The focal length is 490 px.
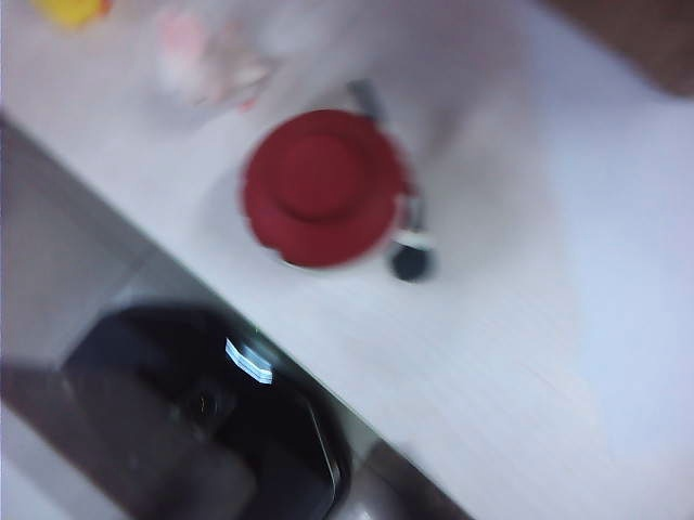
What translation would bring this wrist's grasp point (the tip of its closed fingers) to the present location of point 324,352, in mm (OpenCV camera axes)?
(-5, 8, 143)

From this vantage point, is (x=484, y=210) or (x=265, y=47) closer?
(x=484, y=210)

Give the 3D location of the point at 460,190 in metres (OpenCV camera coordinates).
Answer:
(0.055, -0.035, 0.252)

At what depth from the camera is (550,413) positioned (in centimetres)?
22.8

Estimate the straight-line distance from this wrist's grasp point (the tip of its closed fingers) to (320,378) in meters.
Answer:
0.143

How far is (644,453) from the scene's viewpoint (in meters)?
0.223

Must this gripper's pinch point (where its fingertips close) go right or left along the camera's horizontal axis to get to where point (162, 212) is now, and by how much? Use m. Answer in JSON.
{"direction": "left", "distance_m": 0.091}

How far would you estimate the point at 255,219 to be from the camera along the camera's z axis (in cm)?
18.8

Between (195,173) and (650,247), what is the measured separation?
0.232 meters

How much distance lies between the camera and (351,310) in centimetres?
24.2

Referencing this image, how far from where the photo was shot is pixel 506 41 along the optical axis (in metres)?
0.268

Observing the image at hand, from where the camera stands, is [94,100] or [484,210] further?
[94,100]

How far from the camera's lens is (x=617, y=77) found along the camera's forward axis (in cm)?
26.0

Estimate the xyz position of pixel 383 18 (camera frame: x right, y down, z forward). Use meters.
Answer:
(0.017, -0.133, 0.275)

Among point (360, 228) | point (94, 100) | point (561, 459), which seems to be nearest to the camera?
point (360, 228)

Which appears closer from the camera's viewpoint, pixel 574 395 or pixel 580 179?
pixel 574 395

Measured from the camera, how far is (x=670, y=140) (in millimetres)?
252

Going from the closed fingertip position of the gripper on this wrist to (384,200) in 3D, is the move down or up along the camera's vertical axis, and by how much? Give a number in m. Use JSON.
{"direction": "up", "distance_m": 0.059}

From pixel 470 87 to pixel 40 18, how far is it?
25.1cm

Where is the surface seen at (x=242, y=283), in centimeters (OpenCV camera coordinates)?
(-5.6, 1.3, 24.8)

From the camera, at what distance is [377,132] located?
0.636 feet

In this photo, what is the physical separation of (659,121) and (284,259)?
0.207 metres

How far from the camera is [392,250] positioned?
0.245 meters

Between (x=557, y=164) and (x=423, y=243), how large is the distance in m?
0.085

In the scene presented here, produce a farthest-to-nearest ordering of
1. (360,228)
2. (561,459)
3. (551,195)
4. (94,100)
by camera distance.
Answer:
(94,100)
(551,195)
(561,459)
(360,228)

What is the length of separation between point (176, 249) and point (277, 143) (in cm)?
9.6

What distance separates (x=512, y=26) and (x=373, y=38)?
0.248 feet
